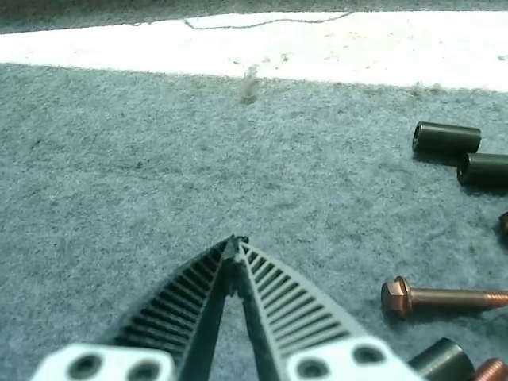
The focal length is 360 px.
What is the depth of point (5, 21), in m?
0.370
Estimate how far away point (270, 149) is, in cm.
24.3
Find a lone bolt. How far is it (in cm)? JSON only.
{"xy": [436, 298], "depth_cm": 17.4}
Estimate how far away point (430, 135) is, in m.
0.218
